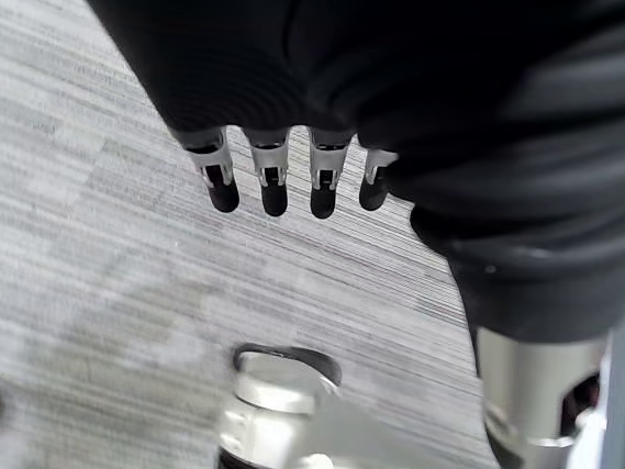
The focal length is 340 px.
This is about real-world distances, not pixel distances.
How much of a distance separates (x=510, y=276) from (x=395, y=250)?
2.200 ft

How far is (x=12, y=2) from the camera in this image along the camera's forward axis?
662 millimetres

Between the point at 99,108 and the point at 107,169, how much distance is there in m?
0.120

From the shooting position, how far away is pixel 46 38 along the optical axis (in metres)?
0.660

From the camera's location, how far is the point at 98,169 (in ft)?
2.035

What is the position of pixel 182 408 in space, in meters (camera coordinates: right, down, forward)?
(-0.216, 0.289, 0.555)

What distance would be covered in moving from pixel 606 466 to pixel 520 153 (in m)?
0.795

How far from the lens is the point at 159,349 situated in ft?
1.867

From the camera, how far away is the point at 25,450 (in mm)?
495

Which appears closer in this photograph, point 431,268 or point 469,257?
point 469,257

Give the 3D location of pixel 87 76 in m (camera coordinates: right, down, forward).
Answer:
(-0.416, -0.291, 0.659)

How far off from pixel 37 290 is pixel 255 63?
2.163 ft

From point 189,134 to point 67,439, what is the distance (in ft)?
2.060

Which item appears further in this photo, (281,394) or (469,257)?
(281,394)

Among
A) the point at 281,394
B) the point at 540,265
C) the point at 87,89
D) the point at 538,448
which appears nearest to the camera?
the point at 540,265

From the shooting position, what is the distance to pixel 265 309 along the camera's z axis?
62.4 centimetres

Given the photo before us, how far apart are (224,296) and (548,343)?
594 millimetres

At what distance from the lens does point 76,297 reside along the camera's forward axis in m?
0.561

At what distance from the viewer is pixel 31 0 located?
0.672m

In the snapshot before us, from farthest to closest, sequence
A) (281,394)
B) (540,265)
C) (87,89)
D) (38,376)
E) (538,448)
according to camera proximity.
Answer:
(87,89) > (38,376) > (281,394) > (538,448) > (540,265)

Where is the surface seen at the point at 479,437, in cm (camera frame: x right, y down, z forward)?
(33.1, 40.4, 65.5)

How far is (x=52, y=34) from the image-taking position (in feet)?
2.178

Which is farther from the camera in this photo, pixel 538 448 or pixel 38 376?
pixel 38 376
